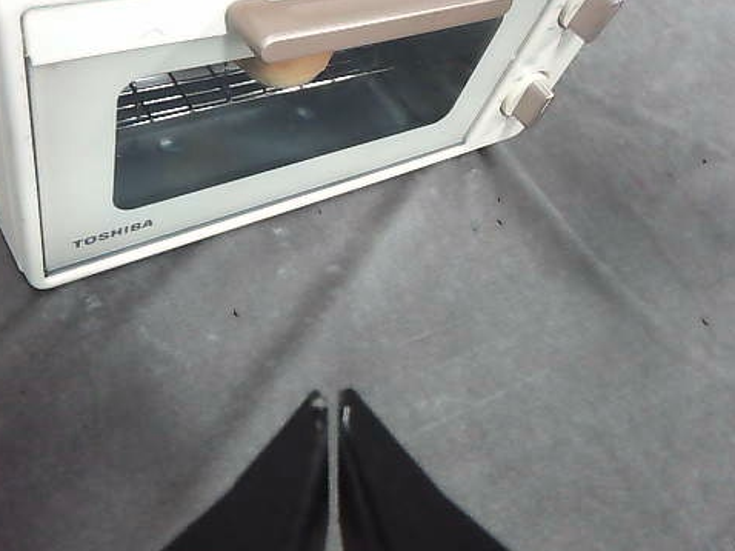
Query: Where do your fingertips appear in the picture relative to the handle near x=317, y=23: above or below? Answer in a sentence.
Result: In the picture, the fingertips are below the handle near x=317, y=23.
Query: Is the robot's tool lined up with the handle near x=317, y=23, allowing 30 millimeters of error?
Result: No
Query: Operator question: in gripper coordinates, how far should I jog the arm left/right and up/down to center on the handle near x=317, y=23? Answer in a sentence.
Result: The in-plane displacement from the gripper axis to the handle near x=317, y=23 amounts to 0.7 centimeters to the left and 5.7 centimeters up.
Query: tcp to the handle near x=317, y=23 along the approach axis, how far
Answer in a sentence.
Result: The remaining forward travel before the fingers are even with the handle near x=317, y=23 is 16.7 centimeters.
